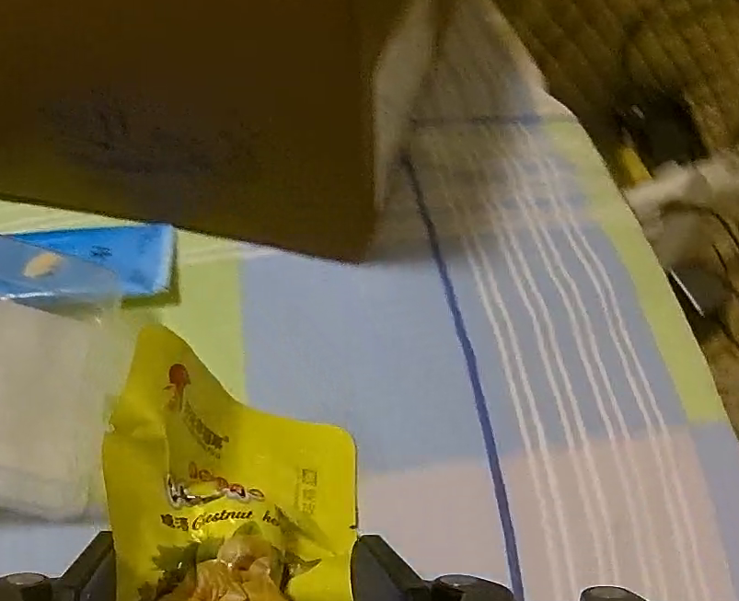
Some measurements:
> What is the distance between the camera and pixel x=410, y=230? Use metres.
About 0.271 m
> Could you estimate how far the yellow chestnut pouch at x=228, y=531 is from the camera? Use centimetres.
About 13.3 cm
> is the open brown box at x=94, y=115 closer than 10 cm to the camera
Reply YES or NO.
NO
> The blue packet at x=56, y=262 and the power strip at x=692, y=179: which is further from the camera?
The power strip
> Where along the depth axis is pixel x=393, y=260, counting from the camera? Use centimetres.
About 26.1 cm
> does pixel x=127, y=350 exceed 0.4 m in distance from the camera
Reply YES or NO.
NO
